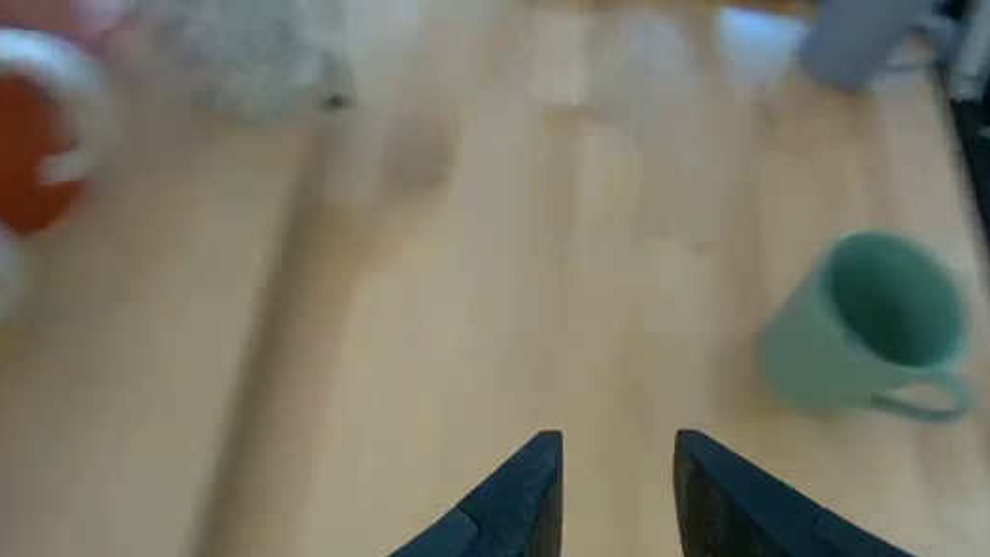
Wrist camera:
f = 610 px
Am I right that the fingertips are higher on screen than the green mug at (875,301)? no
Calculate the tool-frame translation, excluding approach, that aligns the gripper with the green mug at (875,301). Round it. right 0.19 m; down 0.05 m
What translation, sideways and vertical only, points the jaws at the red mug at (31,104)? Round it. left 0.25 m; up 0.06 m
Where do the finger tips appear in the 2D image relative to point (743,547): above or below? above
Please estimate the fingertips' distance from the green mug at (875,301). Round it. 0.35 m
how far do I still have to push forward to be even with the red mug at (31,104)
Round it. 0.20 m
